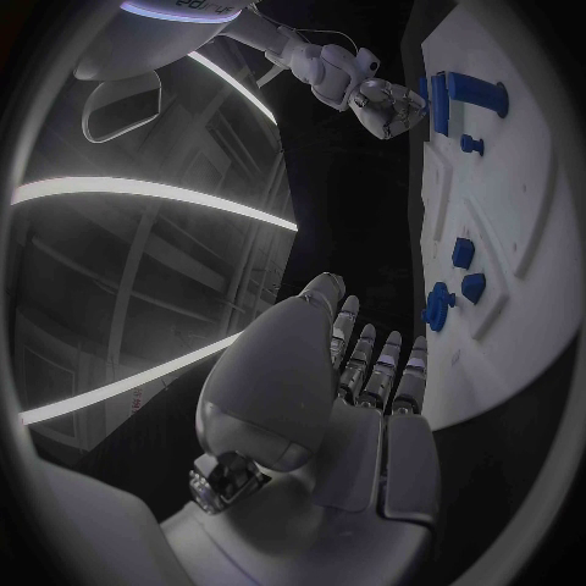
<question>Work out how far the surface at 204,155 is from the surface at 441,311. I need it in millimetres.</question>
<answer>about 2901 millimetres</answer>
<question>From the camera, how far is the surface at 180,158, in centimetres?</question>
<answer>about 170.5 centimetres</answer>
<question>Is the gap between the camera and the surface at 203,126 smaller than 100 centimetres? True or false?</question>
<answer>false</answer>
